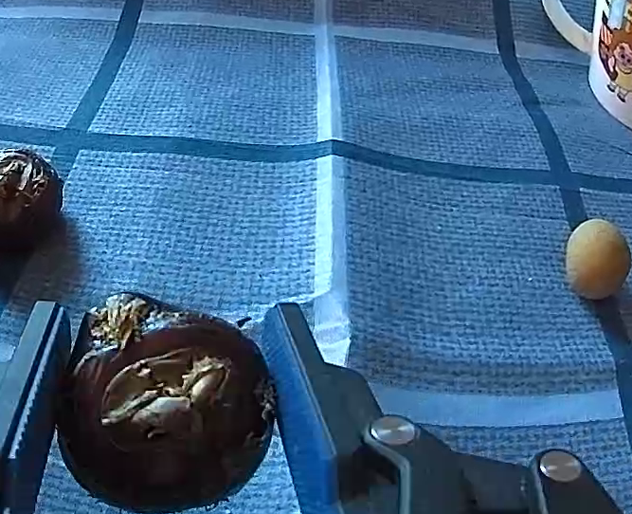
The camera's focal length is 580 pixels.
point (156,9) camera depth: 11 in
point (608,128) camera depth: 10 in
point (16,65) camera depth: 10 in
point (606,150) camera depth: 10 in
